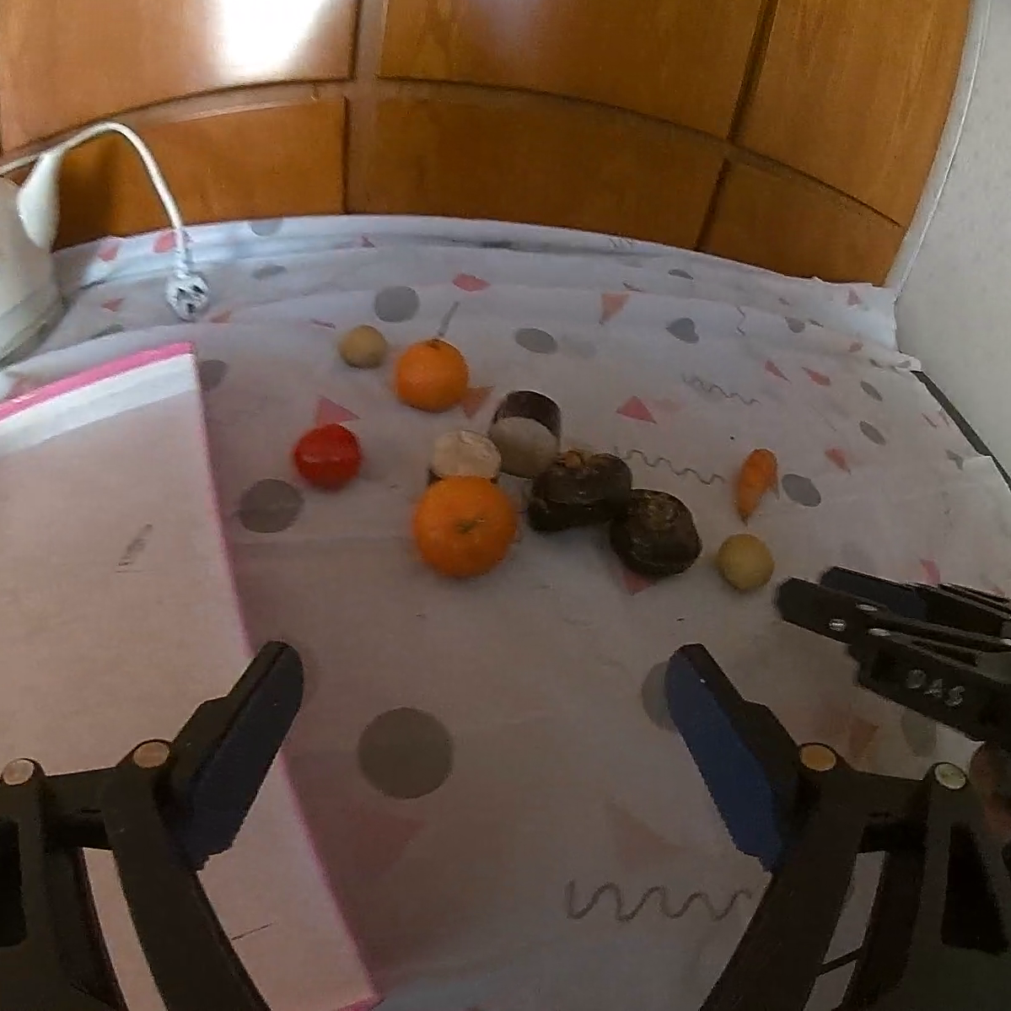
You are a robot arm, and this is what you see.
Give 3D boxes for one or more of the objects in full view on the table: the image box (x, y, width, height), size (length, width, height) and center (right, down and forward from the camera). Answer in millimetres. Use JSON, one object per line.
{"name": "dark brown vegetable", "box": [610, 490, 92, 88], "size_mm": [37, 36, 19], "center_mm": [65, 14, 223]}
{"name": "dark brown vegetable", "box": [527, 451, 105, 81], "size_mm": [40, 28, 28], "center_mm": [31, -4, 225]}
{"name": "red tomato", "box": [293, 423, 69, 67], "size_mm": [28, 19, 20], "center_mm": [-78, -19, 218]}

